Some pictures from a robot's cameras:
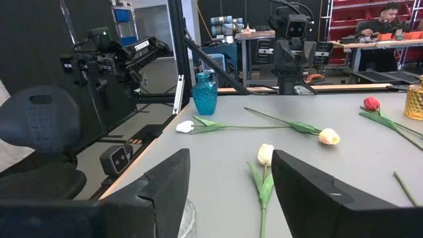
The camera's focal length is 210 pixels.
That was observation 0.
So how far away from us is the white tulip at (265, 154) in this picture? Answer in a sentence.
The white tulip at (265, 154) sits about 40.3 cm away.
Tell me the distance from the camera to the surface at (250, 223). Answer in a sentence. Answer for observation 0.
The camera is 29.2 cm from the surface at (250, 223).
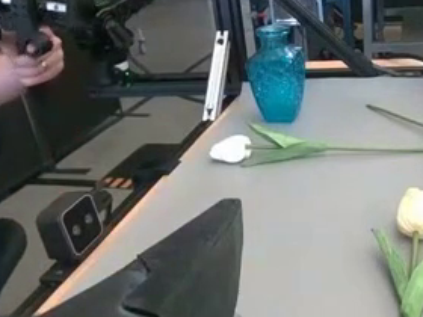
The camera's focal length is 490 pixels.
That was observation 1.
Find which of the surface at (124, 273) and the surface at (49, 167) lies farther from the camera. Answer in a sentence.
That's the surface at (49, 167).
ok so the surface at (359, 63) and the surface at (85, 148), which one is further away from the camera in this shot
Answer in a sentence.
The surface at (85, 148) sits farther back.
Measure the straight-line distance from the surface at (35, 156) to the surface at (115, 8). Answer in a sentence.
They're about 202.5 cm apart.
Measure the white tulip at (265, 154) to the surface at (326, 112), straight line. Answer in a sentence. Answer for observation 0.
I get 31.3 cm.
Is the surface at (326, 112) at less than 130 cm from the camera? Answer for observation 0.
Yes.
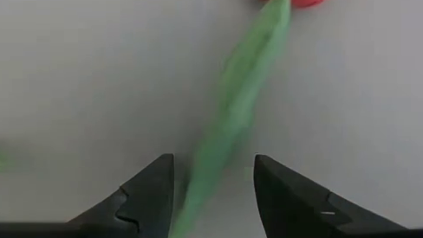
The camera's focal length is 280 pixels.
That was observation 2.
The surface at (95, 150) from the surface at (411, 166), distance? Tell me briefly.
About 11.9 cm.
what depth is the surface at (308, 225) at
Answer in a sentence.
Its depth is about 6.9 cm.
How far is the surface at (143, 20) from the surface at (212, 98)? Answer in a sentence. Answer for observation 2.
I get 3.5 cm.
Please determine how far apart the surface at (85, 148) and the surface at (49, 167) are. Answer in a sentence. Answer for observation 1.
That's roughly 25.8 cm.
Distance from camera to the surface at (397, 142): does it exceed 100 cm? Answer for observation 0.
No.
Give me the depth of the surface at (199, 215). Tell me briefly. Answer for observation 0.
31.2 cm from the camera.
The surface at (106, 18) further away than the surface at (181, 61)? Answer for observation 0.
Yes.
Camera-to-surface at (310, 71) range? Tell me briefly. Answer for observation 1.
Looks like 80.7 cm.
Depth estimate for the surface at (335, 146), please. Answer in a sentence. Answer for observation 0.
I'd estimate 44.3 cm.
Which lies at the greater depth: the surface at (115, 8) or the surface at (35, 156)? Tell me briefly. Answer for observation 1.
Farther: the surface at (35, 156)
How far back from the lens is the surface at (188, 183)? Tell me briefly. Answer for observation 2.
10.6 cm, roughly.
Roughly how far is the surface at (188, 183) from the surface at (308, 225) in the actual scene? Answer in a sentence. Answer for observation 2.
The distance is about 4.9 cm.
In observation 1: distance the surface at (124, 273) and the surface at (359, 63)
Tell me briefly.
About 71.0 cm, straight-line.
